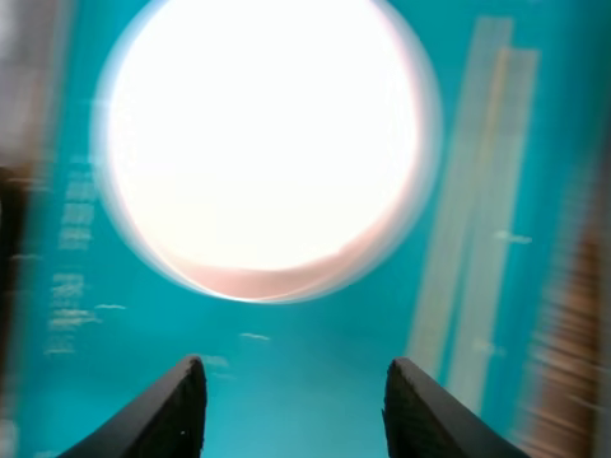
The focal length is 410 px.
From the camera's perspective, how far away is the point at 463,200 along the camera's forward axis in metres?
0.23

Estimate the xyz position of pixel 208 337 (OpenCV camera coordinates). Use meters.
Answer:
(-0.061, 0.068, 0.256)

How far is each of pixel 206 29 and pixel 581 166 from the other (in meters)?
0.22

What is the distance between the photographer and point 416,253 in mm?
232

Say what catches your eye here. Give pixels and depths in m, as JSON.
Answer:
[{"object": "plate", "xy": [261, 153], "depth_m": 0.243}, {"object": "chopsticks", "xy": [476, 205], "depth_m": 0.226}]

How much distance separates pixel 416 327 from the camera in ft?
0.77

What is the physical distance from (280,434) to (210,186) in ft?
0.51

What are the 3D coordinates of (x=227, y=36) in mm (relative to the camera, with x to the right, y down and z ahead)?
(-46, -114, 241)

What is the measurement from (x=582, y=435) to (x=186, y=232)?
0.24m

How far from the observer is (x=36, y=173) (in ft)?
0.88

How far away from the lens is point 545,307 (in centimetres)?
22.1

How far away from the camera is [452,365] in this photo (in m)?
0.23

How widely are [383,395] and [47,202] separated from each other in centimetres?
24.3

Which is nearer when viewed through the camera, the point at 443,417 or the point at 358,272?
the point at 443,417

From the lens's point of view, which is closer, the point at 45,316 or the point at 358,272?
the point at 358,272

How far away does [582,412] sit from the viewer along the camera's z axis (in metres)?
0.22

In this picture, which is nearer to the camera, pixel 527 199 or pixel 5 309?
pixel 527 199

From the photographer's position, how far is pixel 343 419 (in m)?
0.24
